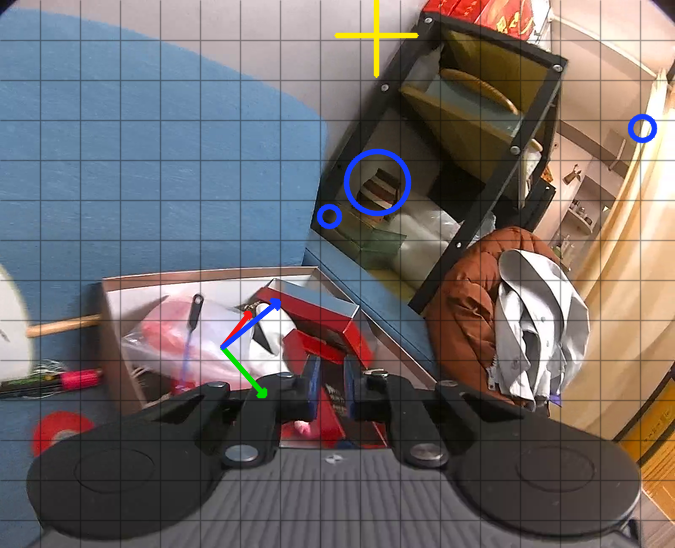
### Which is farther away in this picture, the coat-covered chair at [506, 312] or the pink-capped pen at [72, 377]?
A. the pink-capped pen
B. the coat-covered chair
B.

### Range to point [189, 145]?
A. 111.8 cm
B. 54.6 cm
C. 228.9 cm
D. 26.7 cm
D.

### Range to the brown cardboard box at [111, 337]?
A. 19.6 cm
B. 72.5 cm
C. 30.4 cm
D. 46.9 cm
A.

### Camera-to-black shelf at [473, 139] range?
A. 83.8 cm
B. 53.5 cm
B.

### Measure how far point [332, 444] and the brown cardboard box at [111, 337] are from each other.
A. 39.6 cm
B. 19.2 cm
B.

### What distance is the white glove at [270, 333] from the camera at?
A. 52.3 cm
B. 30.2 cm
B.

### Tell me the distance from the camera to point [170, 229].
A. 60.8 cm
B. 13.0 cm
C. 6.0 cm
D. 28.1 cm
D.

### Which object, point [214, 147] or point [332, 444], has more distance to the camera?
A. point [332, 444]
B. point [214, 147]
B.

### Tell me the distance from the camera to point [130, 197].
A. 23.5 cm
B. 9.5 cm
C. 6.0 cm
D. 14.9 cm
A.

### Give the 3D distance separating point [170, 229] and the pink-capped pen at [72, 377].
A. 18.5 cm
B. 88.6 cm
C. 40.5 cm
A.

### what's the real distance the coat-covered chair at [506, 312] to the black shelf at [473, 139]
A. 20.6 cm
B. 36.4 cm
B.

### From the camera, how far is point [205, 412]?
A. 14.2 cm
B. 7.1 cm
B.

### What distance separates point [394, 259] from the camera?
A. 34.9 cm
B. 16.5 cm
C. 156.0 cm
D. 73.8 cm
D.

